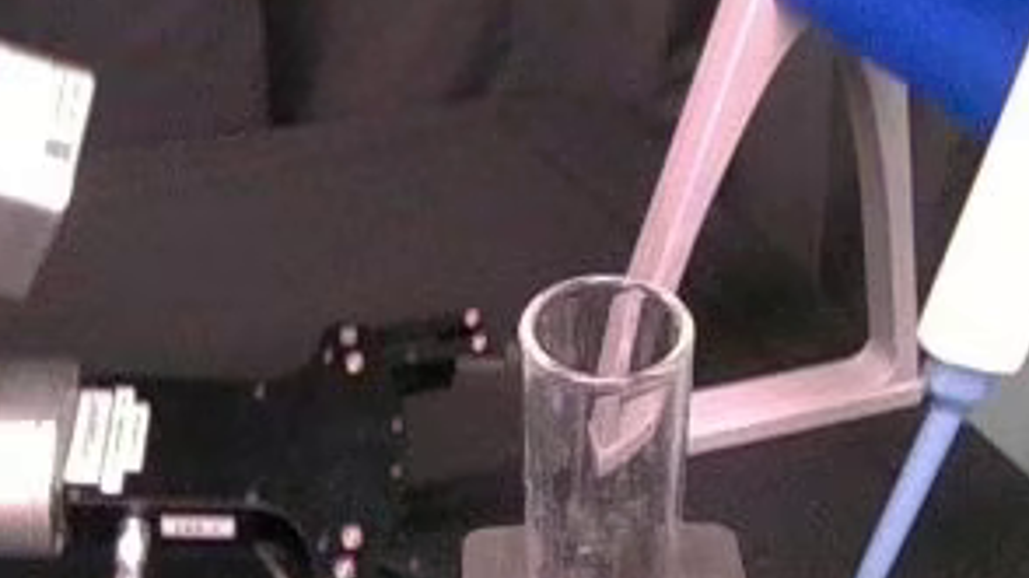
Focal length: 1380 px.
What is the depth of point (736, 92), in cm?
50.8
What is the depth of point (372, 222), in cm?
74.9
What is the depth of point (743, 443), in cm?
59.4
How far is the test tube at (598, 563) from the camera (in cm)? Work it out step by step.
True size ≈ 1.5 cm
Edge pixels: (530, 563), (673, 563)
Apparent size = 673 - 530 = 143 px
Depth = focal length × true size / apparent size = 1380 × 1.5 / 143 = 14.5 cm
